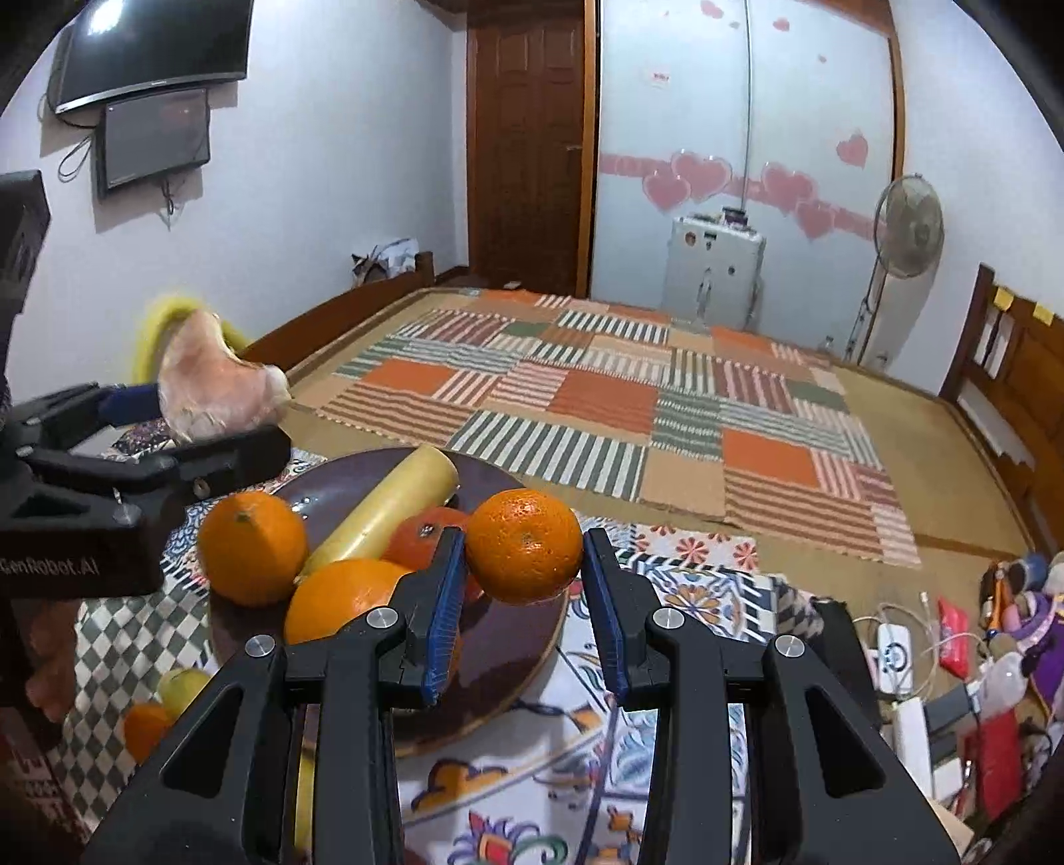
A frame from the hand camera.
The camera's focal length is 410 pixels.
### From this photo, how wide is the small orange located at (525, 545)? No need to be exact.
My estimate is 3 cm.

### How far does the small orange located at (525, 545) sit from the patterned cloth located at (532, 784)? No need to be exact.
I get 12 cm.

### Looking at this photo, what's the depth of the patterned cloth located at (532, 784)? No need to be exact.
It's roughly 13 cm from the lens.

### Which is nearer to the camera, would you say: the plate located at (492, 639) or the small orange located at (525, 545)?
Should be the small orange.

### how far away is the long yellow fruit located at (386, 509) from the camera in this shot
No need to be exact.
About 20 cm.

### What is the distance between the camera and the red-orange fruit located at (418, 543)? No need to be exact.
The camera is 17 cm from the red-orange fruit located at (418, 543).

